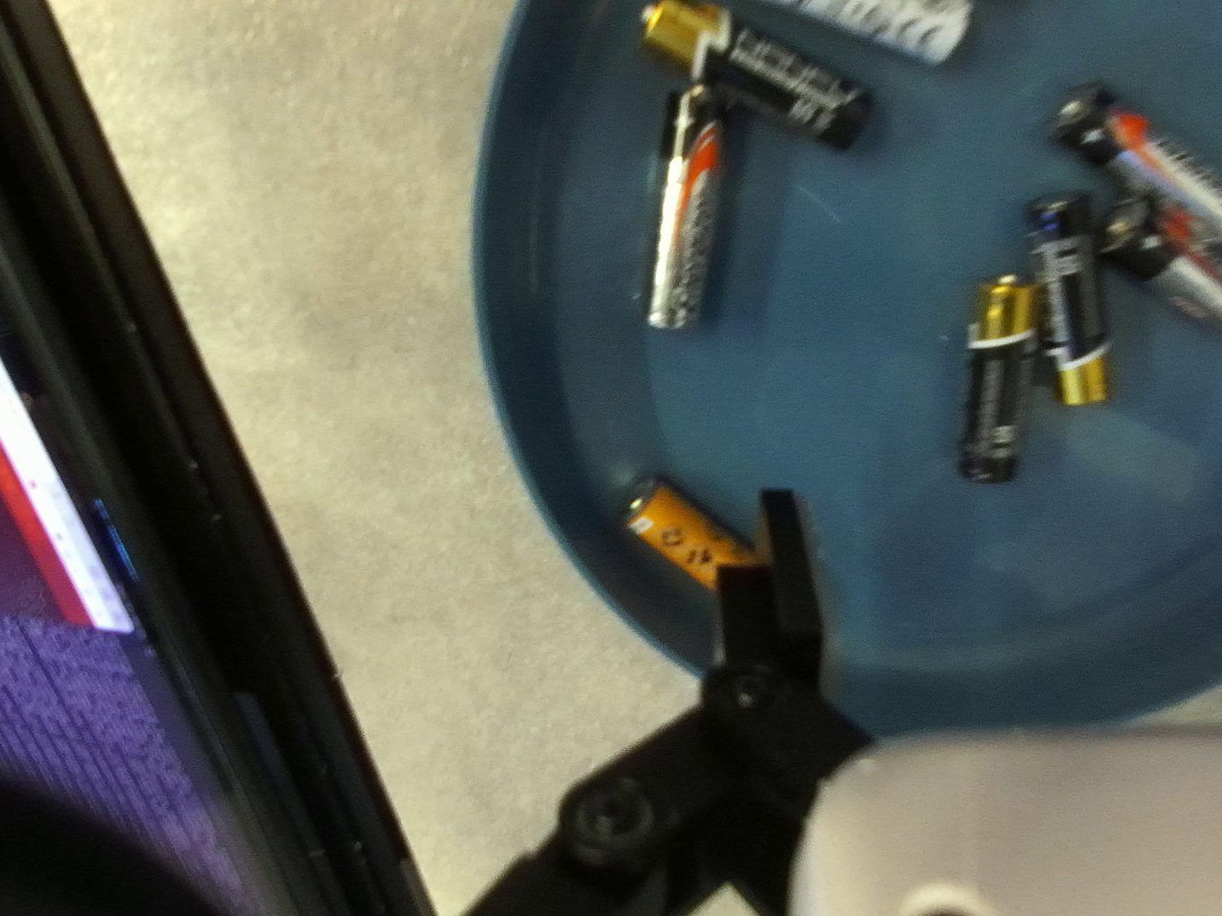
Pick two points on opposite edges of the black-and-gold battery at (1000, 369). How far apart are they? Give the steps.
Real size ~ 4.9 cm
Endpoints: (992, 482), (1007, 276)
Size in the image = sqrt((1007 - 992)**2 + (482 - 276)**2) = 207 px
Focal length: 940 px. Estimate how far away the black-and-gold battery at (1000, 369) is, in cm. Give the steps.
Depth = focal length * real size / size in the image = 940 * 4.9 / 207 = 22.3 cm
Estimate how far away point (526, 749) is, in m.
0.267
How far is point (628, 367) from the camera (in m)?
0.221
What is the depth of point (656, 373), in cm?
22.3
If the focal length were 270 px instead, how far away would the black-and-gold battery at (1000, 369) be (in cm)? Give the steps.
Depth = focal length * real size / size in the image = 270 * 4.9 / 207 = 6.4 cm
